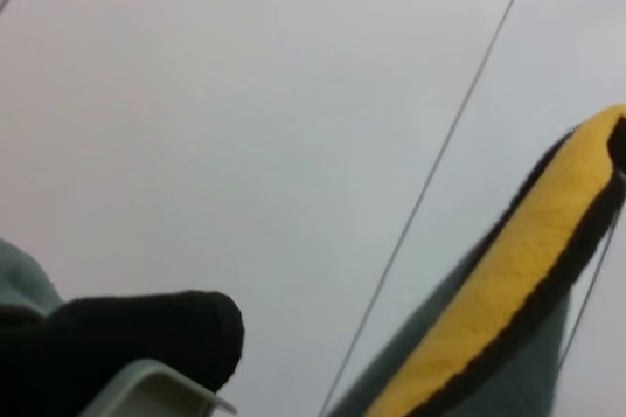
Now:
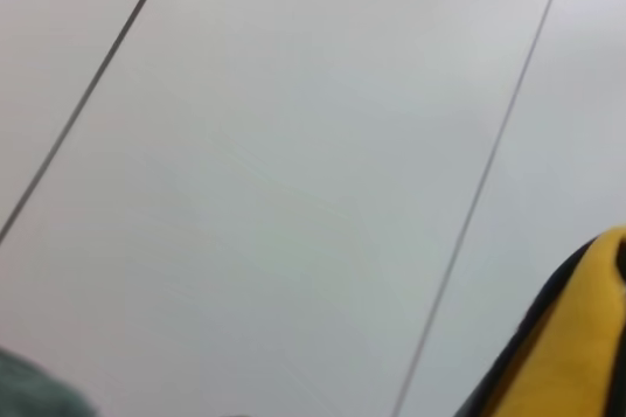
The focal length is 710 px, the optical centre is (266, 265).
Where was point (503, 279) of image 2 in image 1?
[484, 194]
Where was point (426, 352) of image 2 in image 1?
[399, 262]
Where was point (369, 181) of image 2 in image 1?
[359, 74]
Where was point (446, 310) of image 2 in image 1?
[424, 220]
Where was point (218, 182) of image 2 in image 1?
[197, 56]
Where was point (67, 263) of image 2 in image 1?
[23, 127]
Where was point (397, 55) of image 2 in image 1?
out of view
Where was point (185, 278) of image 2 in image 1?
[153, 159]
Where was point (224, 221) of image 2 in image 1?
[200, 100]
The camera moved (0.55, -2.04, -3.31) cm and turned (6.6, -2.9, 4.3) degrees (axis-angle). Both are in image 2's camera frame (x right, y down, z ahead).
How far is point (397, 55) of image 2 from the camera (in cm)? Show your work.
Same point in image 1: out of view, so can't triangulate
Depth by eye ≈ 65.7 cm
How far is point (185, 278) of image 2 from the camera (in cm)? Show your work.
Same point in image 1: (153, 159)
Lens distortion: small
Corrected for the turn = (153, 159) rotated by (-6.6, 2.9, -4.3) degrees = (186, 249)
Shift in y = 249 − 278 = -29 px
Pixels from centre = 249 − 265 = -16 px
Depth = (focal length × move down − pixels from centre × move ahead) ÷ shift = (710 × (-2.04) − (-16) × (-3.31)) ÷ (-29) = (-1448.4 − 52.96) ÷ (-29) = -1501.36 ÷ (-29) = 51.8 cm
